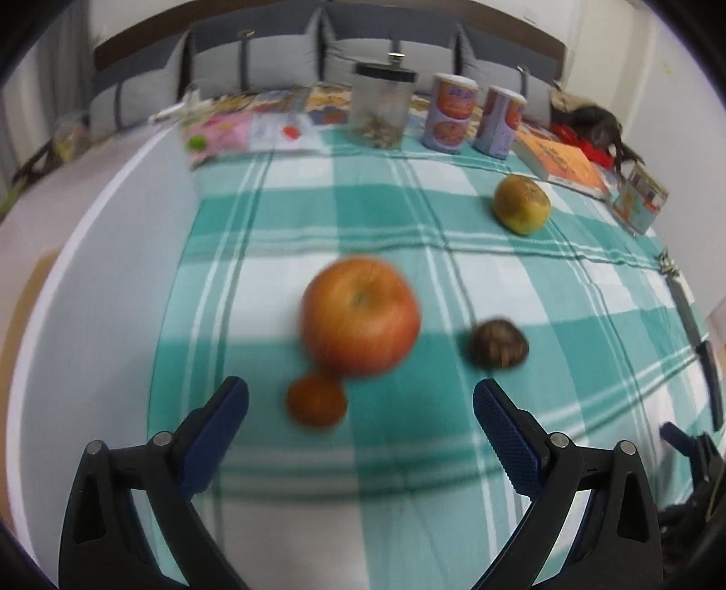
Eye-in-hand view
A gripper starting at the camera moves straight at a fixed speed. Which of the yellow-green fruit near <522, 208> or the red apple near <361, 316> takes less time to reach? the red apple
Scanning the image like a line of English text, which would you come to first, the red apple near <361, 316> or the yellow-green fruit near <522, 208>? the red apple
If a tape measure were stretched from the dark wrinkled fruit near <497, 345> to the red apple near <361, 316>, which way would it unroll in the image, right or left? left
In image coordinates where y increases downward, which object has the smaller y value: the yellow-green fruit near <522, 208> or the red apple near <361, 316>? the yellow-green fruit
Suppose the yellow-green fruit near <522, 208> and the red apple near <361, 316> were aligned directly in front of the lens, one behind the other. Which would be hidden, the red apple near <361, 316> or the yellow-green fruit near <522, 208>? the yellow-green fruit
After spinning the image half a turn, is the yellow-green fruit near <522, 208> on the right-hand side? no
